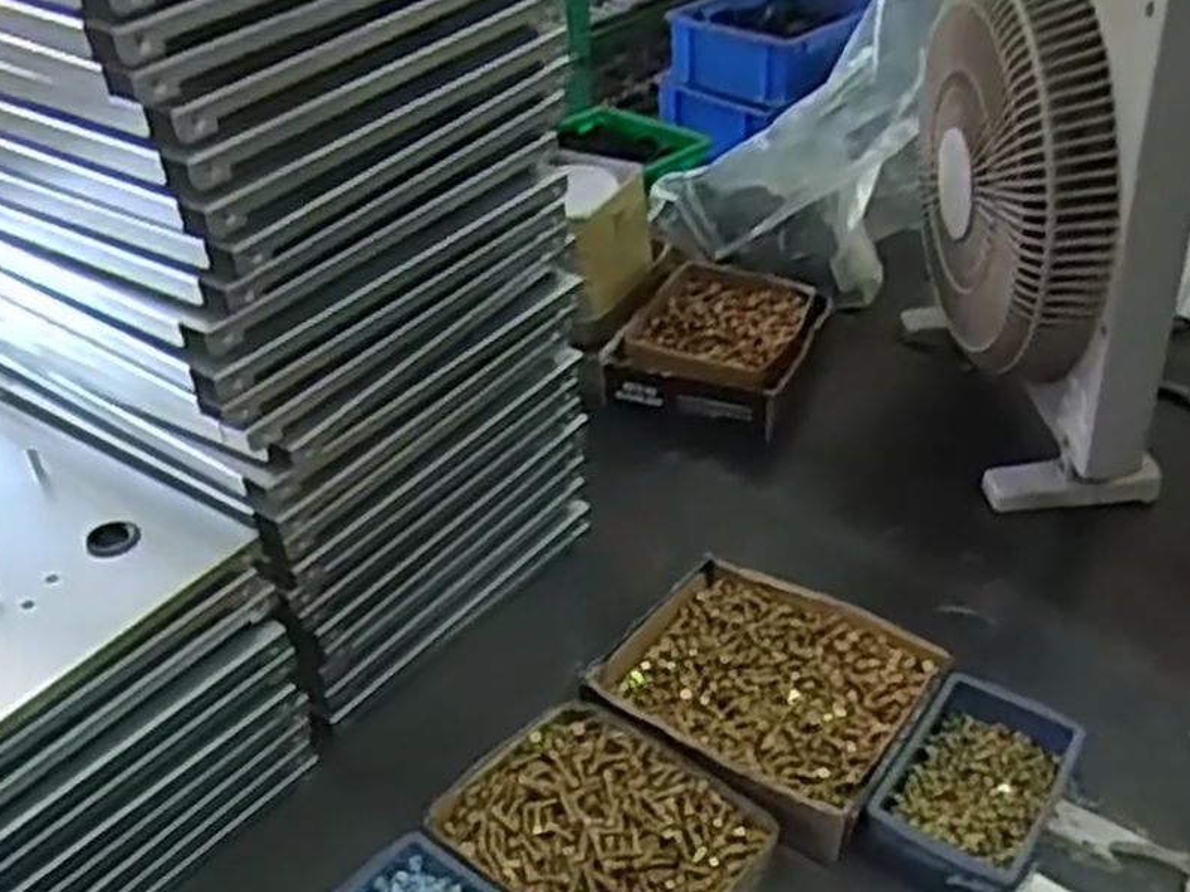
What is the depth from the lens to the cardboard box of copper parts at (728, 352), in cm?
120.7
